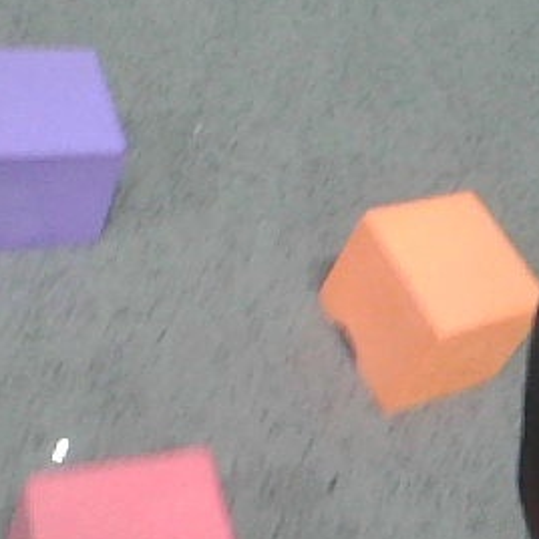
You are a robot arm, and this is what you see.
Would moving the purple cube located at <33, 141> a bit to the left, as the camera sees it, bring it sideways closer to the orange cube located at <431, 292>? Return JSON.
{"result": "no"}
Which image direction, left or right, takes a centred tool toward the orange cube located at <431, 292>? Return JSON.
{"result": "right"}
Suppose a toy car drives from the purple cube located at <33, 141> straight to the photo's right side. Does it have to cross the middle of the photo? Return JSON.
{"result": "yes"}
